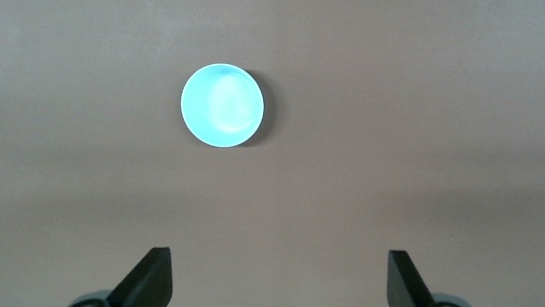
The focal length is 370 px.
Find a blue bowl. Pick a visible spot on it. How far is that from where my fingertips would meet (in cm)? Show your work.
Where the fingertips would meet: at (283, 258), depth ≈ 16.4 cm
Blue bowl: at (223, 106), depth ≈ 56.4 cm
Ahead = object depth − fingertip depth = 56.4 − 16.4 = 40.0 cm
Right of the fingertips ≈ -11.7 cm
Down from the fingertips ≈ -8.8 cm
Distance = √(ahead² + right² + down²) = √(40.0² + (-11.7)² + (-8.8)²) = 42.6 cm
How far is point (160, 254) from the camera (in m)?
0.14
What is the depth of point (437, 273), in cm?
57.1
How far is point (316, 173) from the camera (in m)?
0.57
